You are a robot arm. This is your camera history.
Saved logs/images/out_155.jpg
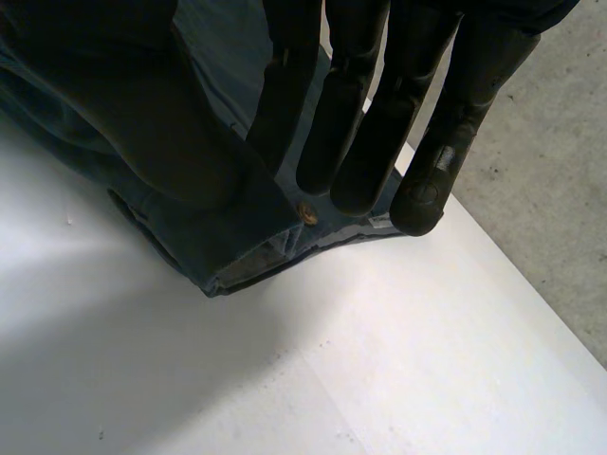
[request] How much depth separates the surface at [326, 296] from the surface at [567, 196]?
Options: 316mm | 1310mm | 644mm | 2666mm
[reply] 316mm
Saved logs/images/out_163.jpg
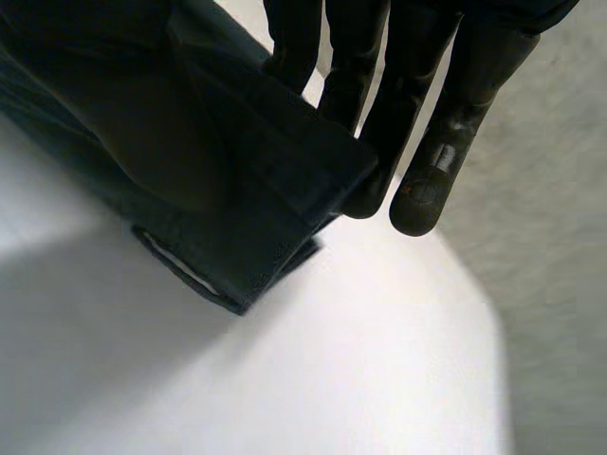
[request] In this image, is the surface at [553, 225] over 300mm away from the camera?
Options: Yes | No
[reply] Yes
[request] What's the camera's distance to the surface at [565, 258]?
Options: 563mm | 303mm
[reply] 563mm
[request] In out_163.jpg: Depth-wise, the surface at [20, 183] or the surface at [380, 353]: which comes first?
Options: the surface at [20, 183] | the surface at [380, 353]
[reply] the surface at [20, 183]
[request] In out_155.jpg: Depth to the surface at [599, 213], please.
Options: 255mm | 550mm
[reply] 550mm
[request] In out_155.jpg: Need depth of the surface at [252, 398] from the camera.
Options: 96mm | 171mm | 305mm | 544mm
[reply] 171mm
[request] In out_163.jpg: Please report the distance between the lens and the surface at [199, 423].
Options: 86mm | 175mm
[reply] 175mm
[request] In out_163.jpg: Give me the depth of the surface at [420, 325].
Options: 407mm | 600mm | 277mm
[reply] 407mm
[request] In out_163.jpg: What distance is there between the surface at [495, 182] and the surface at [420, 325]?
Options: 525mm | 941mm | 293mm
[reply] 293mm
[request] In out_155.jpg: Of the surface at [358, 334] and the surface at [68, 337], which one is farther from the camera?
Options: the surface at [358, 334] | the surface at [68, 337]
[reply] the surface at [358, 334]
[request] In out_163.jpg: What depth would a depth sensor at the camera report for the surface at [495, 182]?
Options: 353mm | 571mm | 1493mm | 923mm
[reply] 571mm
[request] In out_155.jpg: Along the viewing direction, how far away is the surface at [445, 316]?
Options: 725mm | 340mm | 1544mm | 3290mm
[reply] 340mm
